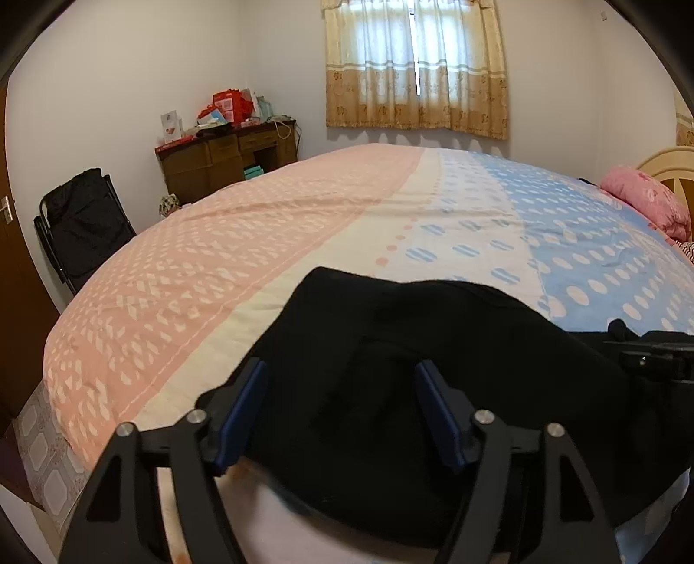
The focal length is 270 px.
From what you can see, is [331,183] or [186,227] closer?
[186,227]

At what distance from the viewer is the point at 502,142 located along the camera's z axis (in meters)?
1.558

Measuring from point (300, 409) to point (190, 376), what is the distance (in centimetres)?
6.9

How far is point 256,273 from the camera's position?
8.24 inches

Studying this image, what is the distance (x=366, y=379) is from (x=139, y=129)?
6.989 ft

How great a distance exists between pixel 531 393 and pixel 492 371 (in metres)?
0.026

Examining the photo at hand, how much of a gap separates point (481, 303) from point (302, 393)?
108mm

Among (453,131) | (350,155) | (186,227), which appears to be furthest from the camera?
(453,131)

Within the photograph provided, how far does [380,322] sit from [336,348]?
0.025 m

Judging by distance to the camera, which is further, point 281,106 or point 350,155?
point 281,106

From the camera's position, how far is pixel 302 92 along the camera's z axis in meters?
1.867

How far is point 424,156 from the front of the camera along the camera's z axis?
81.8cm

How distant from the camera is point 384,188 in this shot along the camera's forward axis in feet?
1.401

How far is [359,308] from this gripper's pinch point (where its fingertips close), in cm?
3.1

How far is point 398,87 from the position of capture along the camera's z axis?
1.579 m

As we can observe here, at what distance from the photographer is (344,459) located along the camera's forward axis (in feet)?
0.289

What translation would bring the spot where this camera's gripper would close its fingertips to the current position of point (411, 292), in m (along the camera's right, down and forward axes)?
(0.040, -0.037, 0.011)

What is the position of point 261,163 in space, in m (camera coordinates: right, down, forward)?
(-0.665, -1.140, 2.022)

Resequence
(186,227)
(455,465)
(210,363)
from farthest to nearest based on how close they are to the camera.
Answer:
(186,227) > (210,363) > (455,465)

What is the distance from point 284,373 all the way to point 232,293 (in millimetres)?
96

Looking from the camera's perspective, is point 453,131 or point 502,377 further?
point 453,131

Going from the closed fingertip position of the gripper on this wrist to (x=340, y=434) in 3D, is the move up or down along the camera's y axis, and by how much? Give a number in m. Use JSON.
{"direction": "down", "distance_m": 0.020}

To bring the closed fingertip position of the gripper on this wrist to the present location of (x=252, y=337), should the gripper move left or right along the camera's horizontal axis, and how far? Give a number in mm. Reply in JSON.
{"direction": "left", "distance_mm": 51}

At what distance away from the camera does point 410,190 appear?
0.422 m

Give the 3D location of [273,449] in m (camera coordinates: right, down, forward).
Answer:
(-0.026, 0.061, 0.092)

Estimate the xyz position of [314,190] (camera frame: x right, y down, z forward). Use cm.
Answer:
(-4.1, -17.7, 41.8)

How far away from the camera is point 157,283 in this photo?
201 mm
